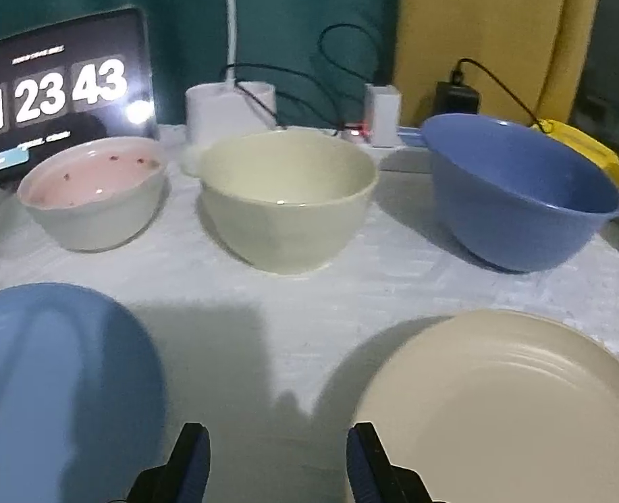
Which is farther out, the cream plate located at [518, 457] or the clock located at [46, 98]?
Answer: the clock
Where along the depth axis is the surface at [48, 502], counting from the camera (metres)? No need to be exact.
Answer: approximately 0.13 metres
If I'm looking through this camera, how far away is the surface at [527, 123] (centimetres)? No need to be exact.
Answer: approximately 45 centimetres
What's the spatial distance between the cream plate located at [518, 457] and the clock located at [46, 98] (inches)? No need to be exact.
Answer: approximately 20 inches
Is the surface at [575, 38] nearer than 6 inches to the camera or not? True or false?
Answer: false
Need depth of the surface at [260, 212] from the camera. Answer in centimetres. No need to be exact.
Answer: approximately 23 centimetres
